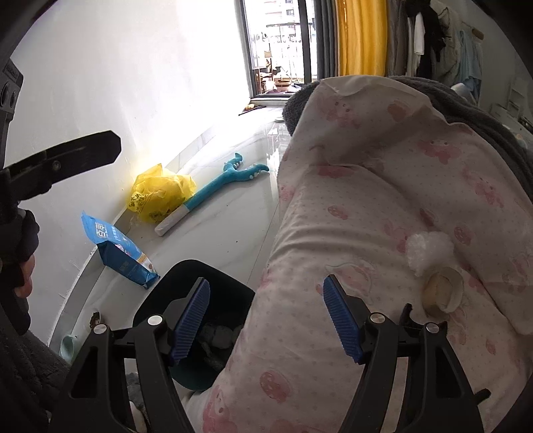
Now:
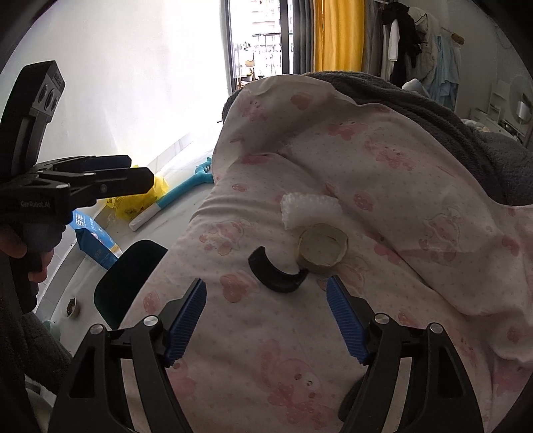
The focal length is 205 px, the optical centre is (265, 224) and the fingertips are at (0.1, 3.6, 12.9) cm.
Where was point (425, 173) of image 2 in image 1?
[511, 211]
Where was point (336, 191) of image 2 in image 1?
[436, 220]
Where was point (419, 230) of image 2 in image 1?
[504, 266]
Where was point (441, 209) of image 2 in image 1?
[522, 247]
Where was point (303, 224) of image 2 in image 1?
[428, 268]
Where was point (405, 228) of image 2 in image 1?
[495, 263]
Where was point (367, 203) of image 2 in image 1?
[466, 237]
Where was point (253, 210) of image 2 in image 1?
[371, 248]
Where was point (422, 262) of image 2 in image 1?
[501, 293]
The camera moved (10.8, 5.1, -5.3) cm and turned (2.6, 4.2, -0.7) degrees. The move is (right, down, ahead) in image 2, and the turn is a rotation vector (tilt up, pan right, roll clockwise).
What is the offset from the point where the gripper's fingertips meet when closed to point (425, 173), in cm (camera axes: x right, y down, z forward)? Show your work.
In image 1: (511, 211)
Lens distortion: too large to triangulate
Depth by eye ≈ 17.7 cm
Right of the camera ≈ 18.4 cm
Down from the camera ≈ -5.9 cm
From the fingertips = (right, down, depth) - fingertips = (18.4, -5.9, 17.7) - (0.1, 3.6, 12.9) = (18.3, -9.5, 4.8) cm
If I closed now, would that point be between the fingertips? no
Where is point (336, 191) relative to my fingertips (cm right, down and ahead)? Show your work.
In image 1: (436, 220)
Lens distortion: too large to triangulate
Depth by eye ≈ 26.2 cm
Right of the camera ≈ 9.5 cm
Down from the camera ≈ -4.4 cm
From the fingertips = (right, down, depth) - fingertips = (9.5, -4.4, 26.2) - (0.1, 3.6, 12.9) = (9.4, -8.0, 13.3) cm
If I closed now, would that point be between the fingertips? no
